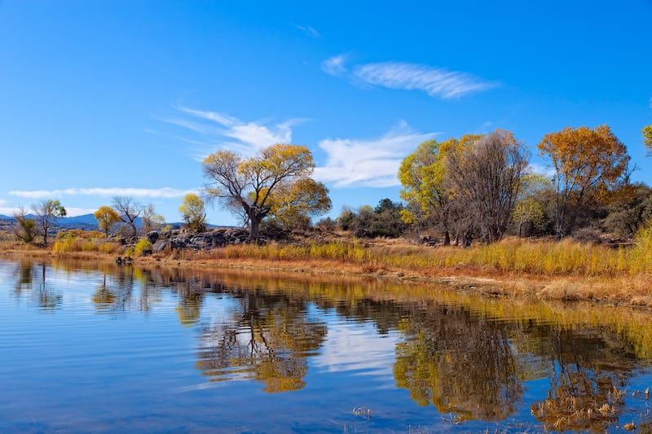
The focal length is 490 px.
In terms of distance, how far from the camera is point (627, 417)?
659 centimetres

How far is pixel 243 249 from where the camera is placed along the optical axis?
4703cm

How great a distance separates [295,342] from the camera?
39.0ft

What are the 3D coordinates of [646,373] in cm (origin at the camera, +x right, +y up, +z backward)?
(583, -284, -892)

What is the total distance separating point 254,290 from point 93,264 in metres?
28.8

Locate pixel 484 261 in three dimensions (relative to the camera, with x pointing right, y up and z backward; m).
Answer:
(9.31, -2.63, -28.81)

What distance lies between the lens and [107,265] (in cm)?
4591

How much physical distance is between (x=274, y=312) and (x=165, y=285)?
12.2m

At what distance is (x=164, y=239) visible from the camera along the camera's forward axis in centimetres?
5803

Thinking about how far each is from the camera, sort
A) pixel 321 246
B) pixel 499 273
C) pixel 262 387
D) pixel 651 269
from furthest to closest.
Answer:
pixel 321 246 → pixel 499 273 → pixel 651 269 → pixel 262 387

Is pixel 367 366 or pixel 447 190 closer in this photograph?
pixel 367 366

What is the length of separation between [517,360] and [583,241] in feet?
101

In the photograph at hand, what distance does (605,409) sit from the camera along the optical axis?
6789mm

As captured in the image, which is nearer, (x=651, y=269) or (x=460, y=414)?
(x=460, y=414)

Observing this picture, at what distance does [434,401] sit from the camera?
7402mm

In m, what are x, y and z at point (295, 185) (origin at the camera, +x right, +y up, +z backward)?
(-3.48, 3.62, -55.94)

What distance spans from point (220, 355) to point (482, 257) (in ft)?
72.3

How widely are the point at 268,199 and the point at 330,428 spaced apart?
166 feet

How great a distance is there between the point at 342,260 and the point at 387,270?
17.9ft

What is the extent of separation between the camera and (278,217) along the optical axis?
2244 inches

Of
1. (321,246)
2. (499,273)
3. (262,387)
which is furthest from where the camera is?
(321,246)

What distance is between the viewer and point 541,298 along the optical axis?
823 inches

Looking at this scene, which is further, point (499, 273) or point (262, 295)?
point (499, 273)
